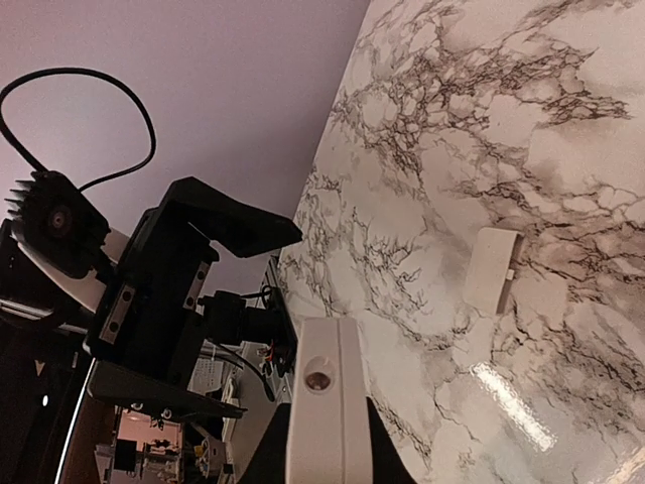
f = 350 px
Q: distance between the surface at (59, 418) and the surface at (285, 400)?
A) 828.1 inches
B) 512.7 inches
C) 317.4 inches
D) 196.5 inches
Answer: D
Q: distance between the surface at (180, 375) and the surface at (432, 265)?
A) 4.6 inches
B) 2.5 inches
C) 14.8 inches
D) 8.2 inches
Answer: D
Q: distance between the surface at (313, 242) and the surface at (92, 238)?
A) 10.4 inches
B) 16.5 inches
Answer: B
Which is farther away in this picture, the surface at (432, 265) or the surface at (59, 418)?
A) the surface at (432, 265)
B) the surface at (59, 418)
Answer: B
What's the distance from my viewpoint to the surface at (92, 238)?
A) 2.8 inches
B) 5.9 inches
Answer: B
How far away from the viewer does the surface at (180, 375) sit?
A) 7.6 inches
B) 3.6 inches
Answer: A
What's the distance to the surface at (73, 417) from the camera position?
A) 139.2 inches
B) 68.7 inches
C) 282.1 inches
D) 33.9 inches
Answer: A
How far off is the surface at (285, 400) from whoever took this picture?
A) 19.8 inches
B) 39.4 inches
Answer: A
